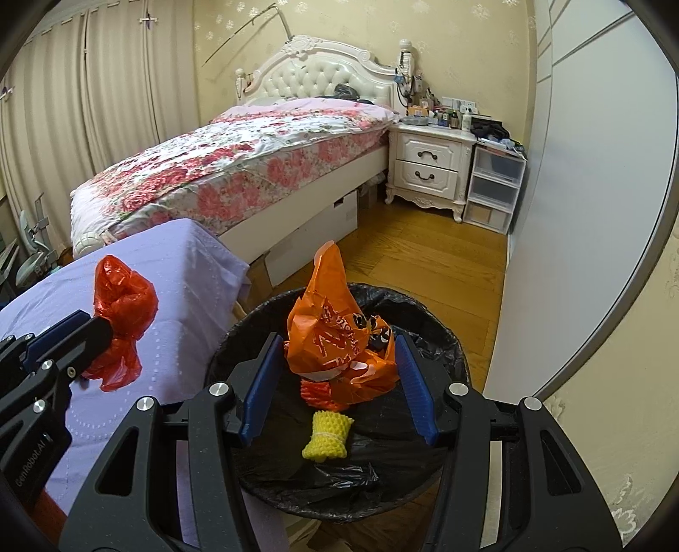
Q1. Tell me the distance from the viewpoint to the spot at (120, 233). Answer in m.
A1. approx. 0.46 meters

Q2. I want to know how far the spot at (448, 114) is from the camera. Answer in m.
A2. approx. 1.42 meters

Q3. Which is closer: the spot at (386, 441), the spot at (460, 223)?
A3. the spot at (386, 441)

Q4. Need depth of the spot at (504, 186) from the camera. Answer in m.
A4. approx. 1.29 meters

